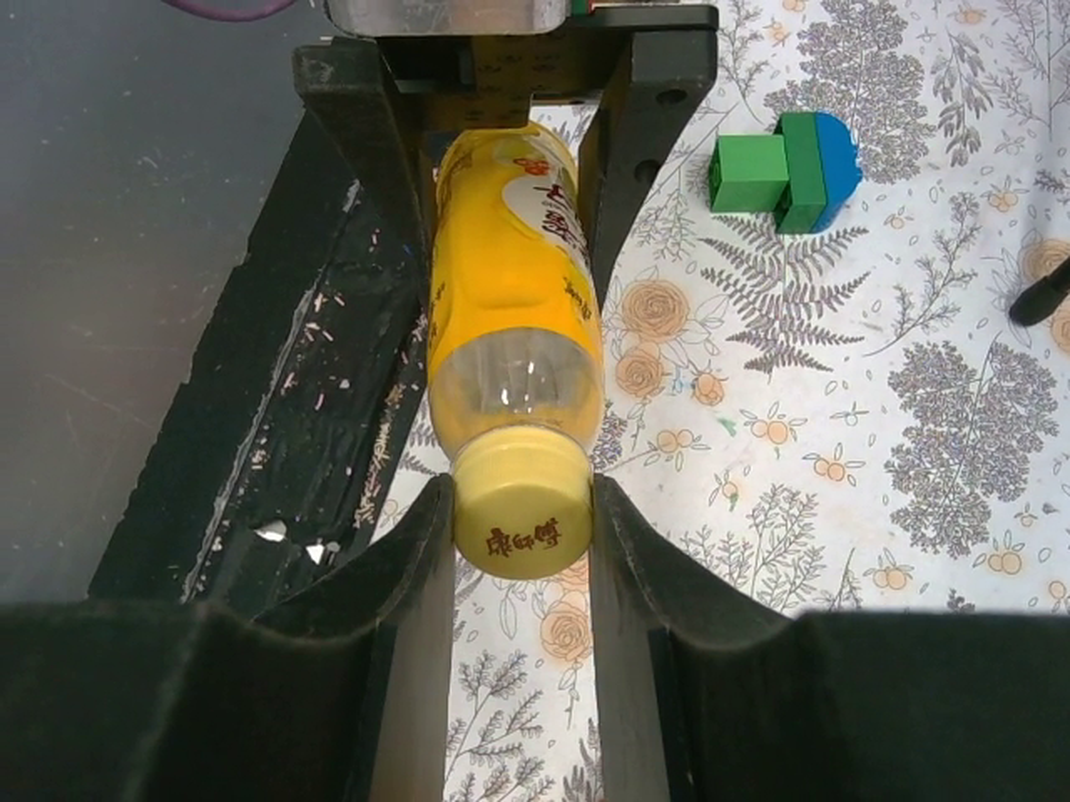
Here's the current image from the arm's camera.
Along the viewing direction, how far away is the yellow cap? About 12.8 centimeters
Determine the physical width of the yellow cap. About 2.7 centimeters
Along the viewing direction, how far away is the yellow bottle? About 15.6 centimeters
